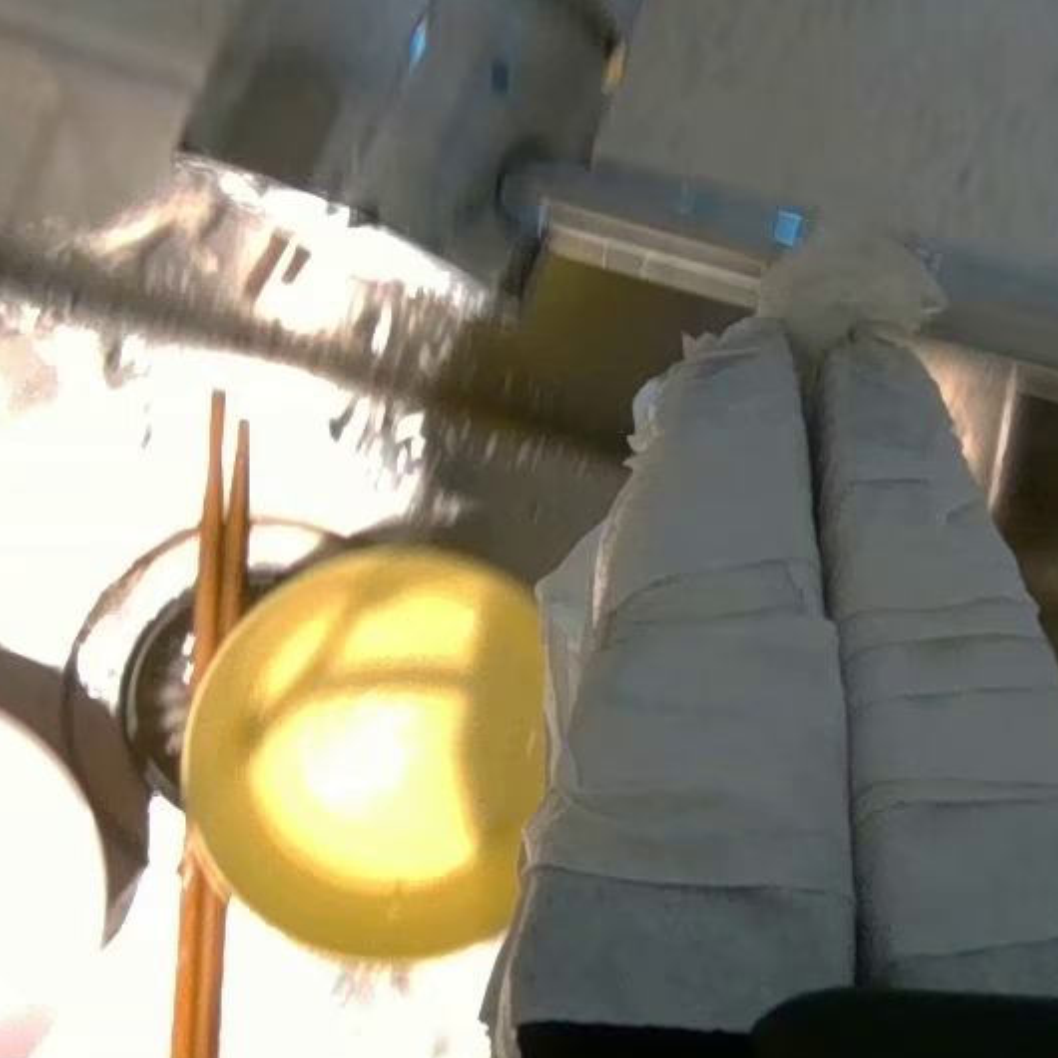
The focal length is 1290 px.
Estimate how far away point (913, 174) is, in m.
0.250
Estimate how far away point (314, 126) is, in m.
0.148
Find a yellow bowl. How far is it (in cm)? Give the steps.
Location: (368, 751)
Edge pixels: (364, 549), (364, 957)
Span in the image = 957 - 549 = 408 px
Real span ≈ 12.9 cm
Depth = focal length · real span / span in the image = 1290 · 12.9 / 408 = 40.8 cm
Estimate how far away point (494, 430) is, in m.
0.439
